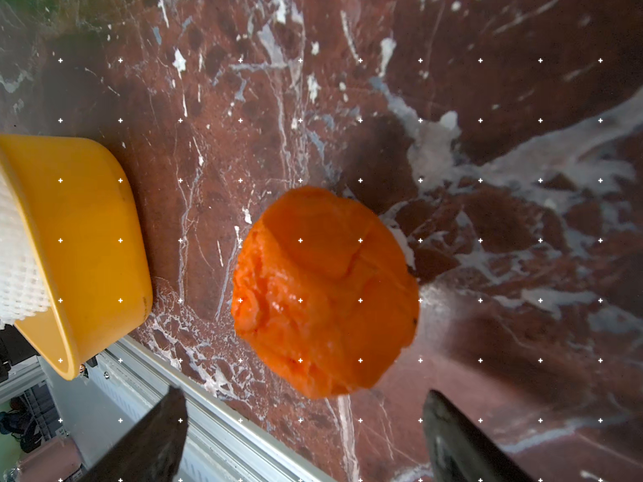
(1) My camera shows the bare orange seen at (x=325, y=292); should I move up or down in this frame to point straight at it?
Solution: up
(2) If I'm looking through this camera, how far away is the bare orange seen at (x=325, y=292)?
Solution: ~71 mm
